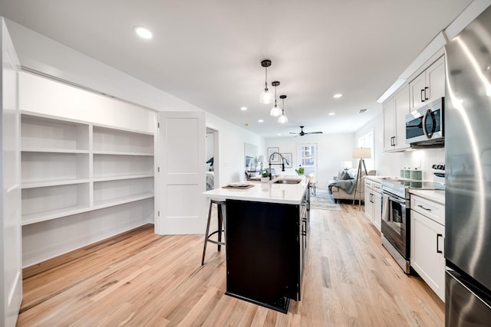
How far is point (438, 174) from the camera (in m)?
2.37
